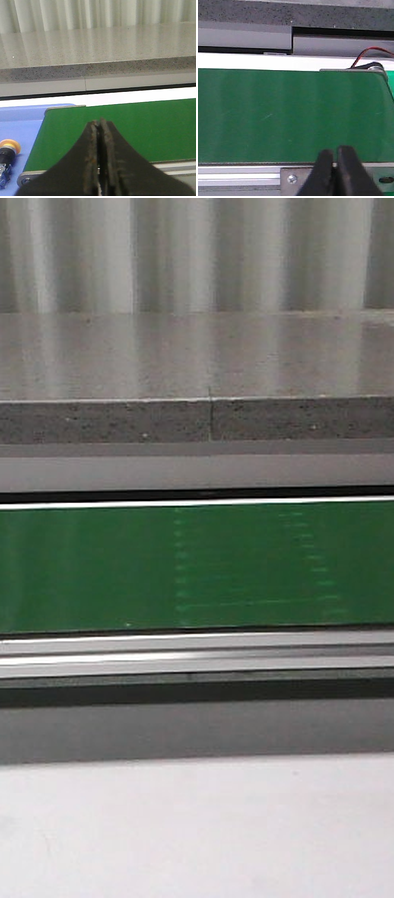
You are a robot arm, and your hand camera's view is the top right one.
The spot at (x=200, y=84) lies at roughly 356 mm from the camera.
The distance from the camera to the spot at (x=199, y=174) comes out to 264 mm.
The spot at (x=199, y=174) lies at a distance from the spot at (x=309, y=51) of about 348 mm.
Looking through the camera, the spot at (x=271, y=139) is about 284 mm away.
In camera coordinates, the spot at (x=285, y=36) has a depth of 559 mm.
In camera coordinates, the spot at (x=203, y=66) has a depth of 531 mm.
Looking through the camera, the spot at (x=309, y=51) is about 571 mm away.
